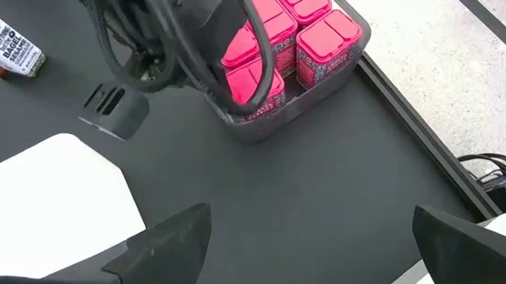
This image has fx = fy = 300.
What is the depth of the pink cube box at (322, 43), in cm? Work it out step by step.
Physical span ~ 5.7 cm
Opposite edges: (309, 25), (339, 68)
Span in pixels = sqrt((339 - 309)**2 + (68 - 25)**2) = 52 px
Depth = focal length * physical span / span in pixels = 300 * 5.7 / 52 = 32.9 cm
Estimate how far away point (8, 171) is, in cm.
29.7
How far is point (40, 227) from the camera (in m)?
0.287
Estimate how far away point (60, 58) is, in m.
0.429
